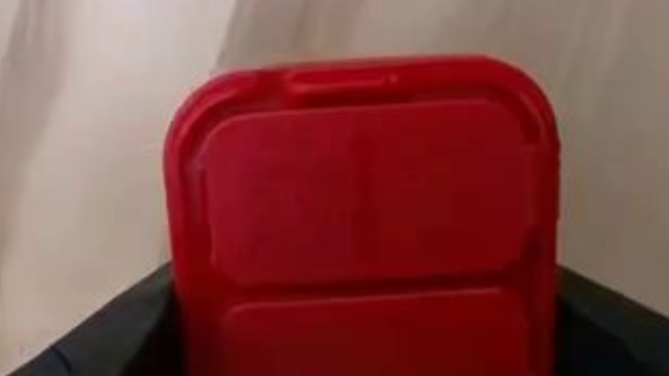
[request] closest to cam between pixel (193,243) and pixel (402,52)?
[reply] Pixel (193,243).
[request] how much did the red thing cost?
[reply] Can't tell its price from a photo.
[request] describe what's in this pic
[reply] A close-up of a shiny red object with rounded corners and recessed panels, between dark gripper parts over a pale, streaky surface.
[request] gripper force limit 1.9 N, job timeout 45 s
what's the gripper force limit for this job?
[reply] The gripper force limit is 1.9 N.
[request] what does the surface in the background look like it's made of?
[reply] Looks like light wood or a wood-effect laminate.
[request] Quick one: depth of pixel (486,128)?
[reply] Roughly 8.2 cm.
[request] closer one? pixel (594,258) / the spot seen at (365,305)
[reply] The spot seen at (365,305).
